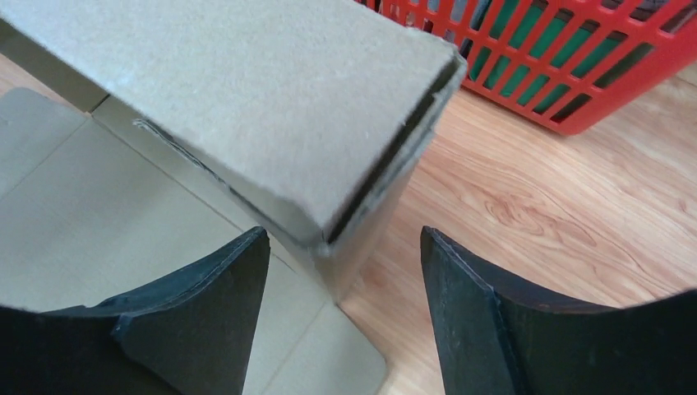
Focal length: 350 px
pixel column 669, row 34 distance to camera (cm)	17.5
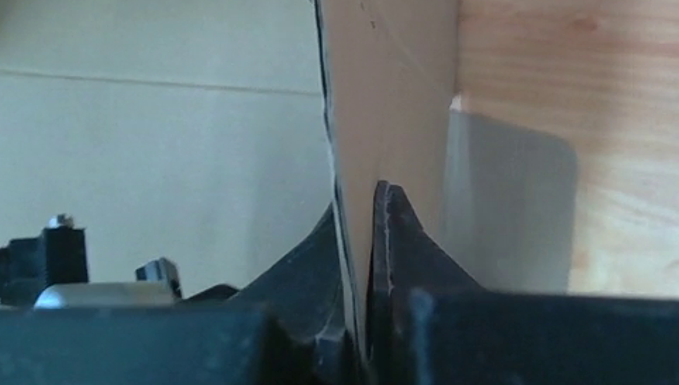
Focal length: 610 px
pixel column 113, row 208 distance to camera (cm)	32.9
